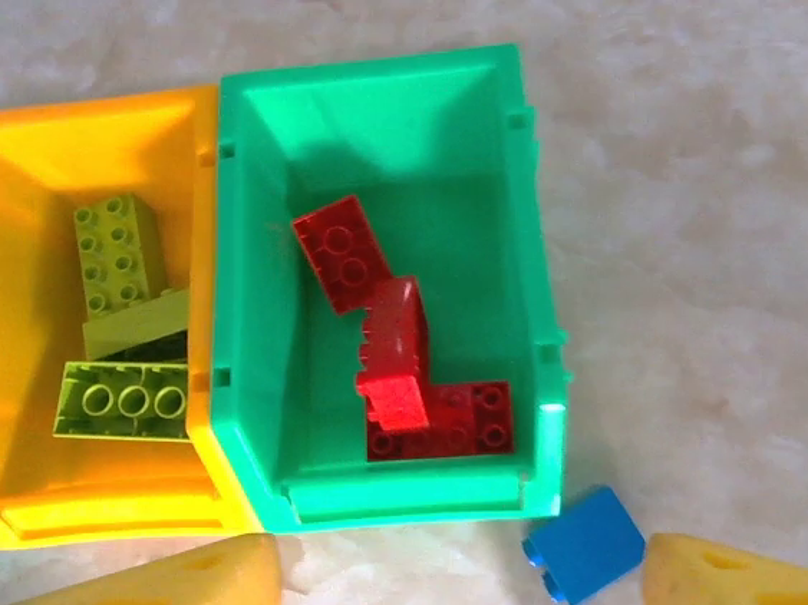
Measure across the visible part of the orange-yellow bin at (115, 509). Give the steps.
Real size ≈ 18.1 cm
Opposite edges: (96, 101), (125, 537)
Size in the image = √((125 − 96)² + (537 − 101)²) = 437 px
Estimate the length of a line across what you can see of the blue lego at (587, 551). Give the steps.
Real size ≈ 3.3 cm
Opposite edges: (561, 511), (609, 584)
Size in the image = √((609 − 561)² + (584 − 511)²) = 87 px
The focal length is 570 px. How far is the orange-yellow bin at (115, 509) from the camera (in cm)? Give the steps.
Distance from the camera = focal length × real size / size in the image = 570 × 18.1 / 437 = 23.6 cm
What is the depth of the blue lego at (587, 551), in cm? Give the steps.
Distance from the camera = focal length × real size / size in the image = 570 × 3.3 / 87 = 21.6 cm
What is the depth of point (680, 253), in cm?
27.5
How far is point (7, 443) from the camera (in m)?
0.24
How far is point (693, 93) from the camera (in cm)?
29.2
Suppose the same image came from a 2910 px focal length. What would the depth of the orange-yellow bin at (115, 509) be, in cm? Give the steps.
Distance from the camera = focal length × real size / size in the image = 2910 × 18.1 / 437 = 120.5 cm
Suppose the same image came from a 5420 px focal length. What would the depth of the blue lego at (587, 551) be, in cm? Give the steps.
Distance from the camera = focal length × real size / size in the image = 5420 × 3.3 / 87 = 205.6 cm
